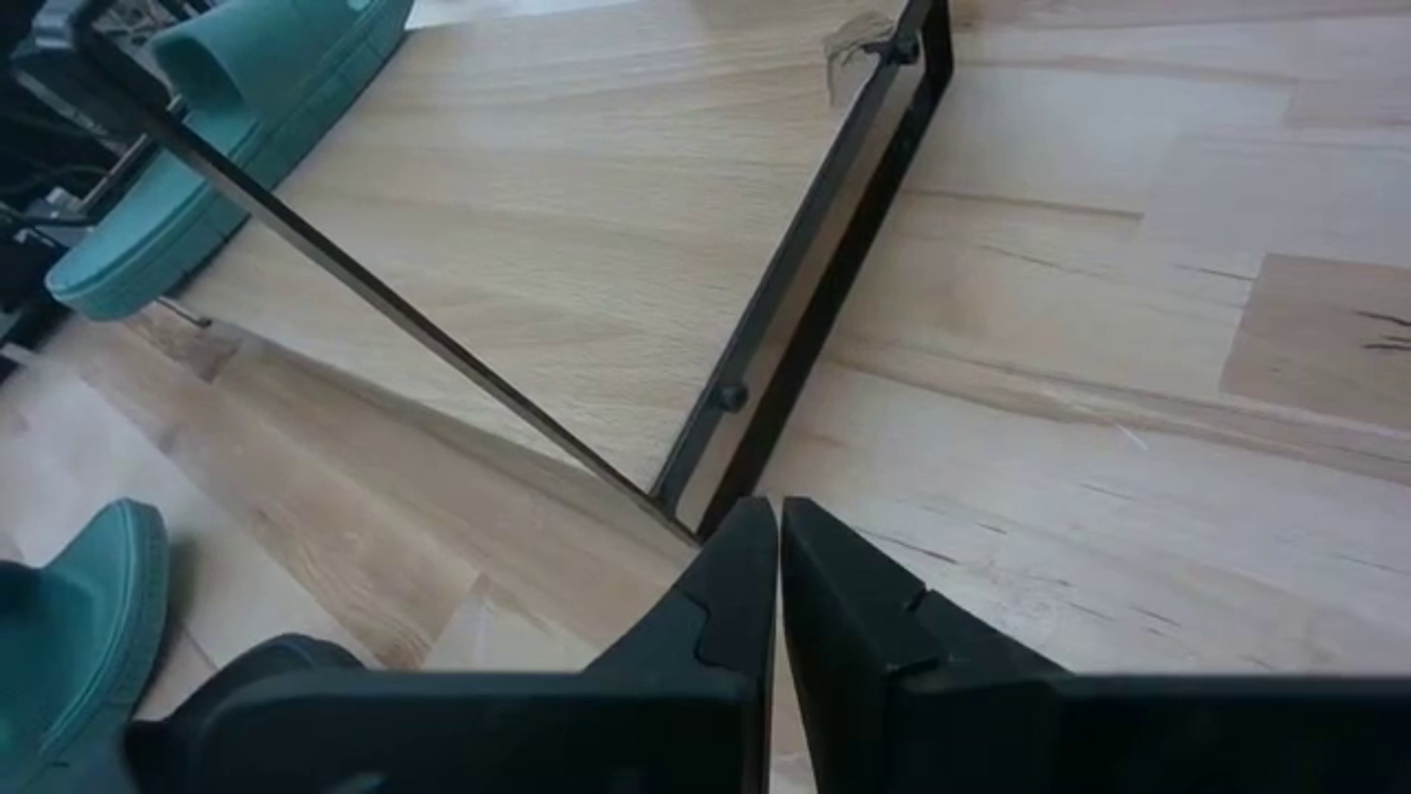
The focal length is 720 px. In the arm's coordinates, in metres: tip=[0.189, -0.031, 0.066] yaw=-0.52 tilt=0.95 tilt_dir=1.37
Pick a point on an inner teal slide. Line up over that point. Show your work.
Inner teal slide: pixel (272, 62)
Going straight down, the gripper lands at: (894, 639)
Gap right in the image ≈ -0.263 m
Gap up in the image ≈ 0.288 m
Image right, in the arm's axes = (cos(yaw), sin(yaw)) = (cos(-0.52), sin(-0.52)) = (0.868, -0.497)
Image up, in the arm's axes = (-sin(yaw), cos(yaw)) = (0.497, 0.868)
Move = gap right × image right + gap up × image up = -0.263 × (0.868, -0.497) + 0.288 × (0.497, 0.868) = (-0.085, 0.381) m
Target = tip + move = (0.189, -0.031) + (-0.085, 0.381) = (0.104, 0.350) m
Length of the move = √((-0.085)² + 0.381²) = 0.390 m
Already lined up (within 0.02 m)? 0.390 ≥ 0.02, so no
